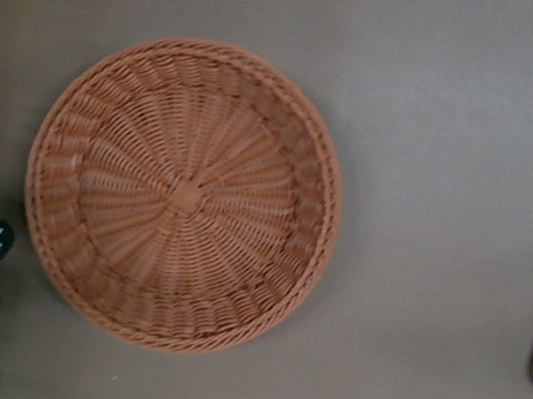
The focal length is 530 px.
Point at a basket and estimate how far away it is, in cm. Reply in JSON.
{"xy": [184, 178], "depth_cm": 52.0}
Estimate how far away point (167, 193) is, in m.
0.522
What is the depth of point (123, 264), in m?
0.534
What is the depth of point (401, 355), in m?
0.556
